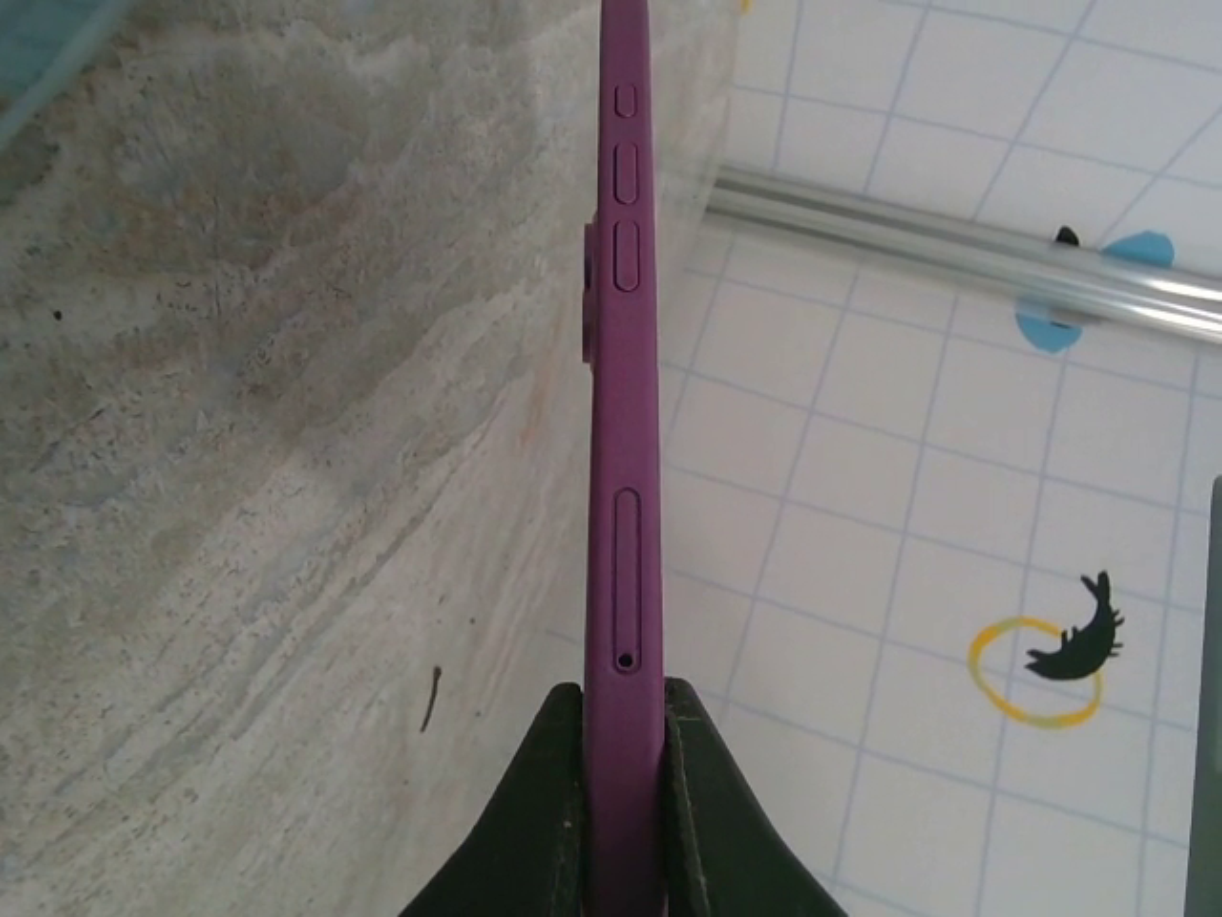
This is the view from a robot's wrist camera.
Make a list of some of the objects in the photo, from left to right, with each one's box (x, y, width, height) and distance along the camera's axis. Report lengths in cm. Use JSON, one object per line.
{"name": "metal rail", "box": [708, 166, 514, 178], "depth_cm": 53.8}
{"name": "light blue object", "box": [1016, 231, 158, 122], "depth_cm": 55.6}

